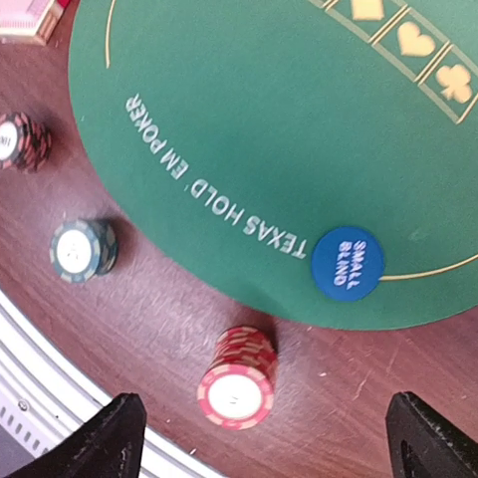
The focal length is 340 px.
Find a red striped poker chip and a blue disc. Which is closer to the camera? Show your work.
Red striped poker chip: pixel (234, 393), depth ≈ 16.2 cm
Blue disc: pixel (348, 258), depth ≈ 21.5 cm
Comparison: 16.2 < 21.5
Closer: red striped poker chip
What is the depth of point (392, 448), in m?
0.090
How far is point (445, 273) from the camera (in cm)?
21.8
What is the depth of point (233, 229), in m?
0.219
